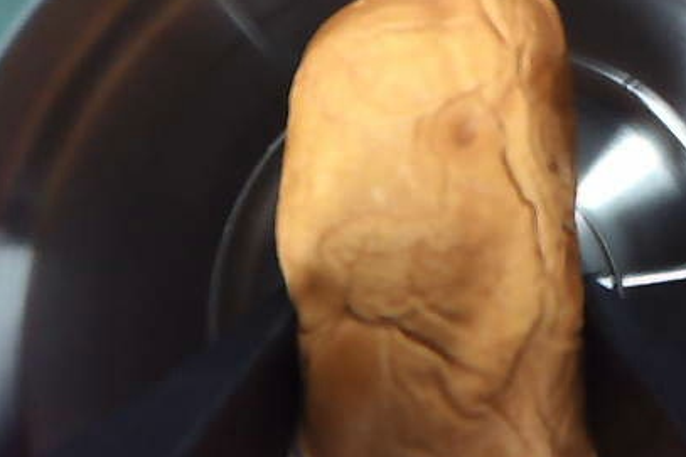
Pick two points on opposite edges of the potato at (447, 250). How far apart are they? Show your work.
Physical span ≈ 4.3 cm
Edges: (279, 261), (575, 242)
Span in the image = sqrt((575 - 279)^2 + (261 - 242)^2) = 297 px
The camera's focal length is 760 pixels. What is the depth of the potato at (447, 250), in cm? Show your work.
Distance = focal length * physical span / span in the image = 760 * 4.3 / 297 = 11.0 cm
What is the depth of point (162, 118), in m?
0.144
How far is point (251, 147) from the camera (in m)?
0.166
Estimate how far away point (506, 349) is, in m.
0.104
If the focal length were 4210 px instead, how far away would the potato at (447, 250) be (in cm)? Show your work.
Distance = focal length * physical span / span in the image = 4210 * 4.3 / 297 = 61.0 cm
